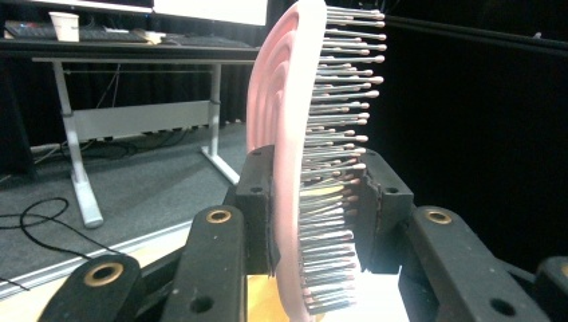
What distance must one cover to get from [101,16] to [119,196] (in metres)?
0.854

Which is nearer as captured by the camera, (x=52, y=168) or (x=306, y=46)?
(x=306, y=46)

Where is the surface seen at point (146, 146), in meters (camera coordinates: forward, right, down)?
(1.927, -0.912, -0.097)

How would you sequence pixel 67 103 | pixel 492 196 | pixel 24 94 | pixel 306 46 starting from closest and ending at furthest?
pixel 306 46, pixel 492 196, pixel 67 103, pixel 24 94

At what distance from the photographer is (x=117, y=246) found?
119.1 centimetres

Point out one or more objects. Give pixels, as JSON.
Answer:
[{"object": "bristles", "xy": [339, 134]}]

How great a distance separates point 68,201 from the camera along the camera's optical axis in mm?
1378

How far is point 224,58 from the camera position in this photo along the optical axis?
1.079 m

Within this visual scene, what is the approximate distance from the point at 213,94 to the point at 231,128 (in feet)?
2.358

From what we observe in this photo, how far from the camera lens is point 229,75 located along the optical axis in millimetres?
2154

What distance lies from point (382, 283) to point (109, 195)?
4.774 ft

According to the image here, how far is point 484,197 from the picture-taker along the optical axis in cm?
104.2

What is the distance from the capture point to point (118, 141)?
1.911m

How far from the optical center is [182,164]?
5.934 ft

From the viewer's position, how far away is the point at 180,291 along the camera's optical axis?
5.0 cm

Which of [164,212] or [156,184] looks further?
[156,184]

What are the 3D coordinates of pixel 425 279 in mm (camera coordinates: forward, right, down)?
(66, 33, 27)

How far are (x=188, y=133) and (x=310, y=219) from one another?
2.217 m
